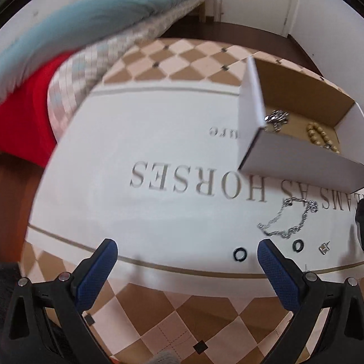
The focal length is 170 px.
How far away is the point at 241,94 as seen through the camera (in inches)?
7.44

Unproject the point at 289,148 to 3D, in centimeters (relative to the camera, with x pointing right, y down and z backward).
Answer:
(8.6, -2.8, -11.6)

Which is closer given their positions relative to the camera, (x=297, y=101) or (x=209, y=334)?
(x=209, y=334)

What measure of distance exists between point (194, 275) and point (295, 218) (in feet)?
0.39

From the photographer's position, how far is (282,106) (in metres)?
0.20

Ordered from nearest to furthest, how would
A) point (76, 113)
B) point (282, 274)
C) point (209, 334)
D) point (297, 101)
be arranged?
point (282, 274)
point (209, 334)
point (297, 101)
point (76, 113)

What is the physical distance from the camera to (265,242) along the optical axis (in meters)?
0.10

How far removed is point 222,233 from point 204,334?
0.10 metres

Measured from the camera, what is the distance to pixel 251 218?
0.15 meters

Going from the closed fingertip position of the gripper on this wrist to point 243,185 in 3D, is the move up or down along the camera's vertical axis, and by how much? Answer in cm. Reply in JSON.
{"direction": "up", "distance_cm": 3.8}

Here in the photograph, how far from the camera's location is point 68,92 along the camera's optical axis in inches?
9.68

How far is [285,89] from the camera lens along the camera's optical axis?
17.1 cm

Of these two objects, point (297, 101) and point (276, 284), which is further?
point (297, 101)

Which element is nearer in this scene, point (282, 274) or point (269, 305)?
point (282, 274)

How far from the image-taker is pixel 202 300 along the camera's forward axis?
128mm

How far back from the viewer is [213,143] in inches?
7.32

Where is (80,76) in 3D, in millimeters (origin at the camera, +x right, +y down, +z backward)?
(-208, -218, -258)

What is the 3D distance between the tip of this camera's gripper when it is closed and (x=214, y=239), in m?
0.04

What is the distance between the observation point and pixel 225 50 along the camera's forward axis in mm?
270

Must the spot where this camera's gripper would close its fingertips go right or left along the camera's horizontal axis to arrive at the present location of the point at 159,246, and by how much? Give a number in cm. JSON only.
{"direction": "left", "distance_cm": 2.4}

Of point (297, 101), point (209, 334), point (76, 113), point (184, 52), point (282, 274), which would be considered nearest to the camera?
point (282, 274)

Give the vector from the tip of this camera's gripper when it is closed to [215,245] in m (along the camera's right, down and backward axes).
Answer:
(0.027, 0.017, -0.018)

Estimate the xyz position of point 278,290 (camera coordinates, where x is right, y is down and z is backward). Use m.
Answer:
(0.053, 0.059, -0.069)

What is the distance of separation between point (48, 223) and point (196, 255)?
18.2 centimetres

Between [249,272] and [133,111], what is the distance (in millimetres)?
234

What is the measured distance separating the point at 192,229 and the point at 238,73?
255 millimetres

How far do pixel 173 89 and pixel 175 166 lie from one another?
12.7cm
